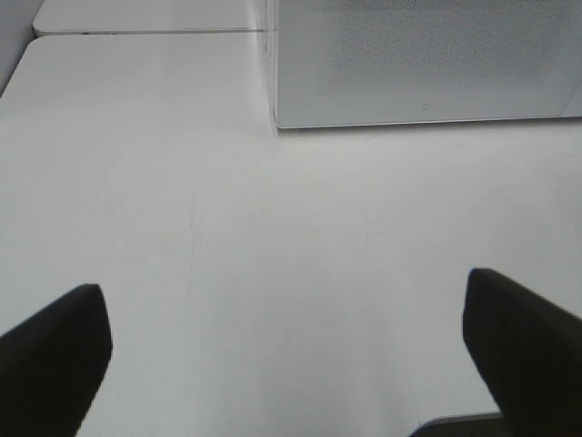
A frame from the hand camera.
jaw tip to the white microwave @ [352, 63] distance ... 40.1 cm
